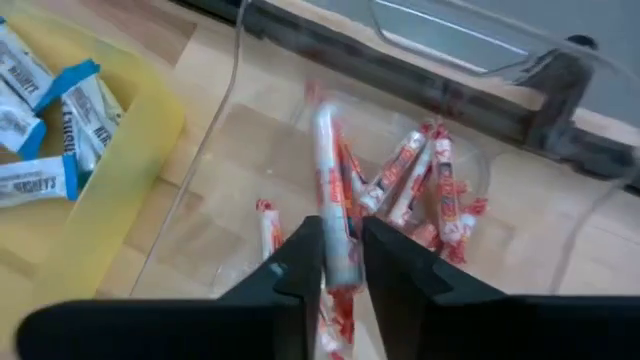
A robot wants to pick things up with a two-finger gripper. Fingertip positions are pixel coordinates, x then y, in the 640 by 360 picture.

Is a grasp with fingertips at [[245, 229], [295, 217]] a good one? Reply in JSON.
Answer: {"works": true}

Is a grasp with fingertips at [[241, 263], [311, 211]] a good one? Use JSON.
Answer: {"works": true}

